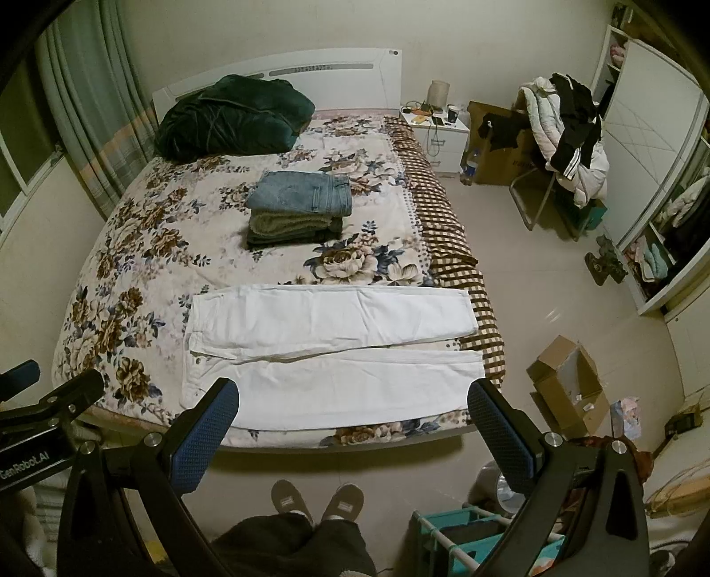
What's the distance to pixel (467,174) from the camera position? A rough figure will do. 190 cm
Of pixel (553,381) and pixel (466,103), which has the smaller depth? Pixel (553,381)
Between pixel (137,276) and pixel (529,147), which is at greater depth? Pixel (529,147)
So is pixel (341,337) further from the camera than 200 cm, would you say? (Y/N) N
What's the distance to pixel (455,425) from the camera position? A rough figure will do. 74 cm
